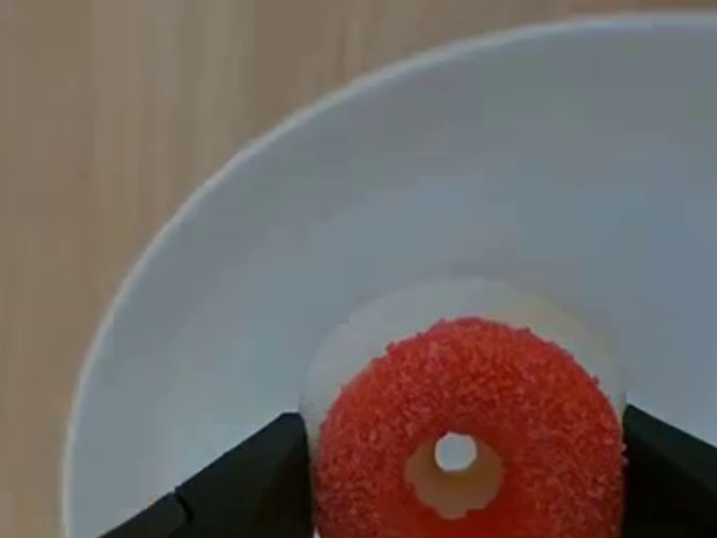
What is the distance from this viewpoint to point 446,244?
114mm

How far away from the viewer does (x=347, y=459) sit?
89 mm

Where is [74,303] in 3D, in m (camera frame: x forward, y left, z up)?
(0.138, 0.057, -0.007)

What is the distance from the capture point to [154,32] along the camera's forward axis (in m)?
0.122

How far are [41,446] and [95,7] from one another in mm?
91

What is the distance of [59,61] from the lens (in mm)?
126

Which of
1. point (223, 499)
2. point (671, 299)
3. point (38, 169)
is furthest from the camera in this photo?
point (38, 169)

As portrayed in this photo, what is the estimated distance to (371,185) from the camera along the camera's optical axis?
111mm

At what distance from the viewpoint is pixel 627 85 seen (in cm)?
10.0

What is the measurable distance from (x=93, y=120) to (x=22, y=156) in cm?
1.7

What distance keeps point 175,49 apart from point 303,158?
0.115ft

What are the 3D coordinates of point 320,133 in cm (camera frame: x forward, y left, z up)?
(10.4, 0.6, 2.0)

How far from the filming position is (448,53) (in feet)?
0.320

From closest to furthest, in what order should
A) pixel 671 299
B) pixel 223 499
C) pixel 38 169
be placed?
pixel 223 499 → pixel 671 299 → pixel 38 169

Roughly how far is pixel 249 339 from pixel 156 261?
0.91 inches

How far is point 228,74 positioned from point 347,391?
0.203 ft

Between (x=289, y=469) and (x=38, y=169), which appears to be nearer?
(x=289, y=469)

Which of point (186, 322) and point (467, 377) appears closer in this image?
point (467, 377)

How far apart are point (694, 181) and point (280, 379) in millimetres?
79

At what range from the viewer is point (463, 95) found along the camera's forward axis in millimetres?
102

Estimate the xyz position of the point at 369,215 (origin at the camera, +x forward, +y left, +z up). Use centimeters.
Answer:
(11.4, -0.2, 0.9)

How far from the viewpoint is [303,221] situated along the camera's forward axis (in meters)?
0.114
